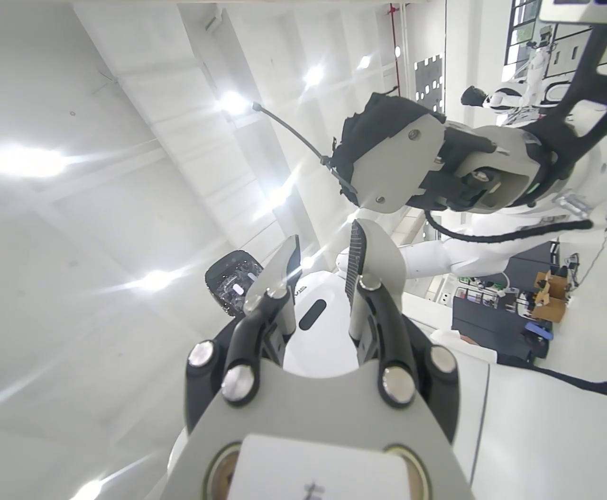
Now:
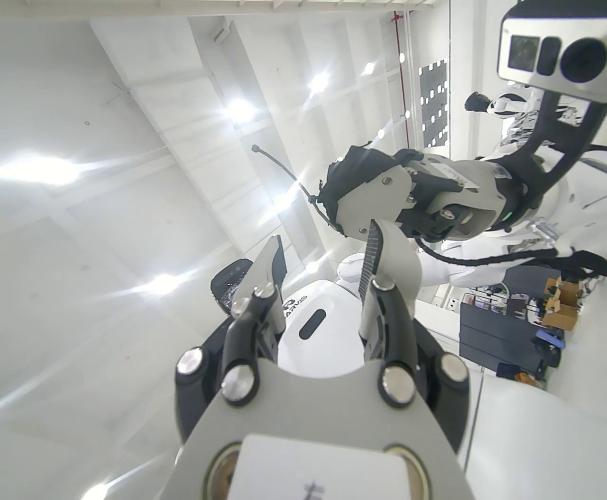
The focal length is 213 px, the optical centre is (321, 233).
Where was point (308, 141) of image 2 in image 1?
[304, 135]
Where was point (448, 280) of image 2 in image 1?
[450, 269]
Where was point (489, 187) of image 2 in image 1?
[519, 152]
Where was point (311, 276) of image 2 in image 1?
[306, 271]
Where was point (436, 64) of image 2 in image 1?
[431, 59]
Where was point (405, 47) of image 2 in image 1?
[401, 41]
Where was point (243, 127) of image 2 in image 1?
[236, 119]
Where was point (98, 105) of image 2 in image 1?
[85, 95]
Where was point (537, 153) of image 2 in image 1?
[569, 116]
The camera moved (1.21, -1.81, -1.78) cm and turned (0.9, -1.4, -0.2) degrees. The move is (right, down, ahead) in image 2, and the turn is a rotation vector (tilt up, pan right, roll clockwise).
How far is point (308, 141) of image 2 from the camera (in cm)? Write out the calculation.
Same point in image 1: (304, 135)
Lens distortion: small
Corrected for the turn = (304, 135) rotated by (-0.9, 1.4, 0.2) degrees = (310, 139)
Shift in x = 310 - 308 = 2 px, too small to triangulate
Depth ≈ 343.6 cm
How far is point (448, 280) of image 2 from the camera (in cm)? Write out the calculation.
Same point in image 1: (450, 269)
Lens distortion: small
Corrected for the turn = (450, 269) rotated by (-0.9, 1.4, 0.2) degrees = (457, 273)
Shift in x = 457 - 448 = 9 px, too small to triangulate
Depth ≈ 47.9 cm
